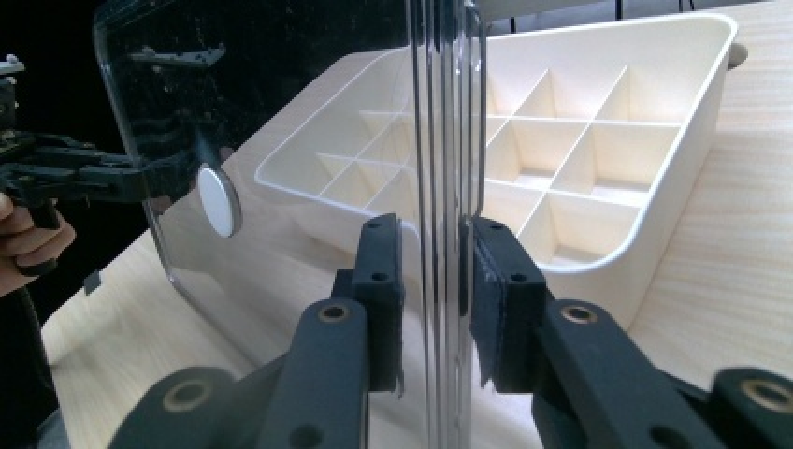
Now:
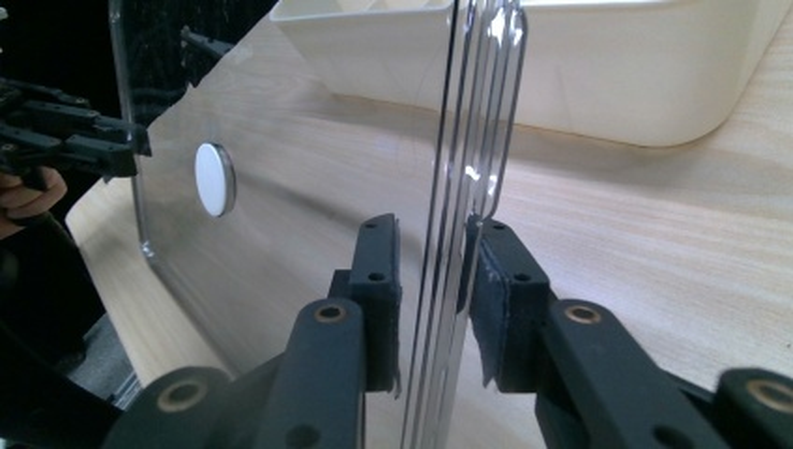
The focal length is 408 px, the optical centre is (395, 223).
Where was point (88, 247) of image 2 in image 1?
[60, 369]
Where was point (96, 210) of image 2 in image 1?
[73, 325]
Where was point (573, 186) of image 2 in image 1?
hidden
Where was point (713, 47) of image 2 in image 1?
[601, 296]
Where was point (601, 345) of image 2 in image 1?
on the gripper
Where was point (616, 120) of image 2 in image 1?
hidden
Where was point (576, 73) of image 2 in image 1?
hidden
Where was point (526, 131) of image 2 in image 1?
hidden
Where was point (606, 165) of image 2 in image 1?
hidden
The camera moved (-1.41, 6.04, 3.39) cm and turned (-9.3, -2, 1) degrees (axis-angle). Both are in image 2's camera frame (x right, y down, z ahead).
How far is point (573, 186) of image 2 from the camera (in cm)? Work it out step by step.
Match in image 1: hidden, so can't triangulate
Estimated depth ≈ 19.0 cm
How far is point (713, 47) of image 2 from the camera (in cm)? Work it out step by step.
Match in image 1: (601, 296)
Lens distortion: small
Corrected for the turn = (601, 296) rotated by (9.3, 2, -1) degrees = (617, 226)
Shift in y = 226 − 47 = 179 px
Pixels from centre = 226 − 223 = 3 px
Depth = (focal length × move down − pixels from centre × move ahead) ÷ shift = (408 × 6.04 − 3 × 3.39) ÷ 179 = (2464.32 − 10.17) ÷ 179 = 2454.15 ÷ 179 = 13.7 cm
